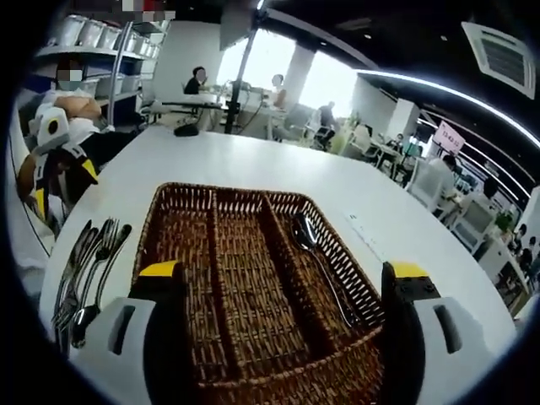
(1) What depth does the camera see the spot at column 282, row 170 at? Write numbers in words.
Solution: Fifty-two centimetres
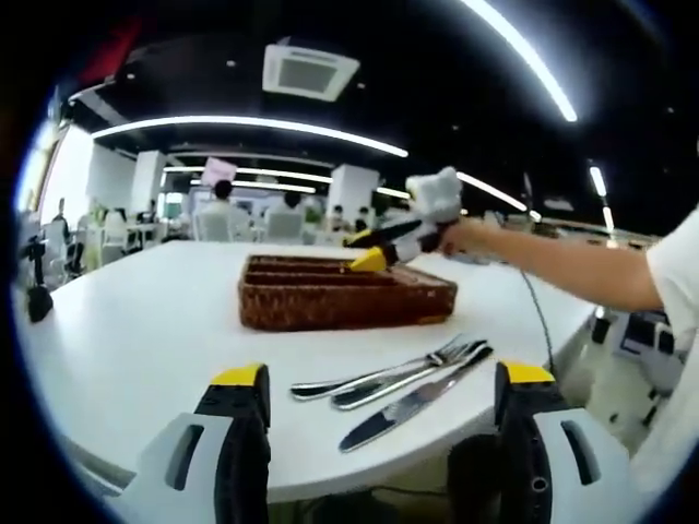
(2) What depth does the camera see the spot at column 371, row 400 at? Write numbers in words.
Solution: Sixteen centimetres
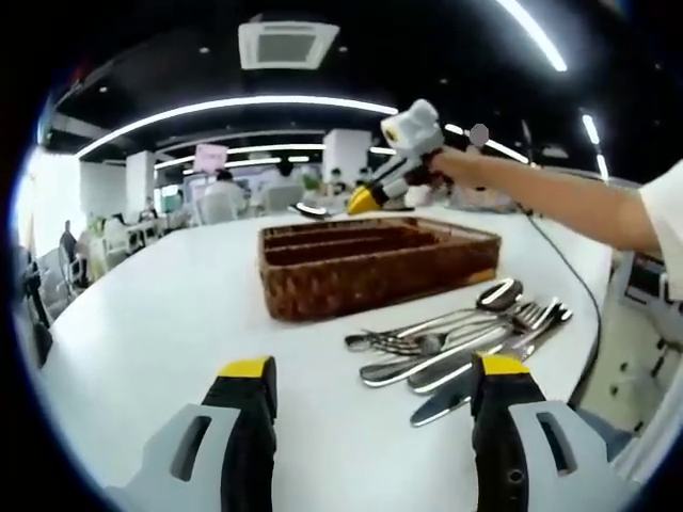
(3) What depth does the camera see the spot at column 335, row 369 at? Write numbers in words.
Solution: Fourteen centimetres
